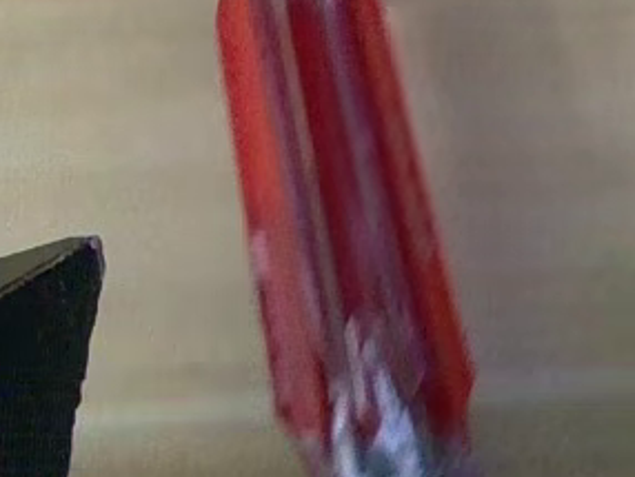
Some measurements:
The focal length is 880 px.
what depth is pixel (340, 158) at
Use inches. Roughly is fine. Write numbers in words.
Answer: five inches
Of pixel (36, 47) and pixel (442, 460), is the latter farther from the camera?
Answer: no
Give the depth of pixel (38, 151) relative to the camera. Use inches. Roughly is fine. Write numbers in words.
Answer: six inches
Give the depth of pixel (522, 123) relative to the camera. Use inches. Roughly is fine. Write numbers in words.
Answer: five inches
distance from pixel (36, 47) to pixel (442, 460), in inches? Roughly is fine. Write numbers in words.
Answer: four inches
Is the separation between pixel (567, 123) and the camera under 7.6 inches?
Answer: yes
How far does pixel (416, 205) lie from the point of view of this shot, in inches? Roughly is fine. Write numbers in words.
Answer: five inches
Can you estimate how far pixel (38, 151) is from pixel (522, 123), in inches? Roughly is fine. Write numbers in words.
Answer: three inches
